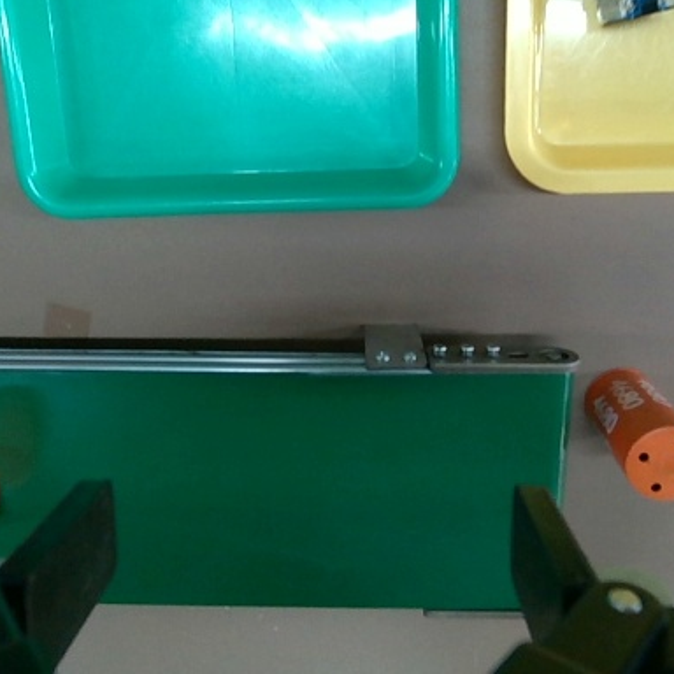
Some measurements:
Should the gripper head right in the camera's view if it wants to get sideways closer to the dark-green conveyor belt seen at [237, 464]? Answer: no
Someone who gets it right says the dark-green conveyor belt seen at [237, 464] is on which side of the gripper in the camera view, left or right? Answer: left
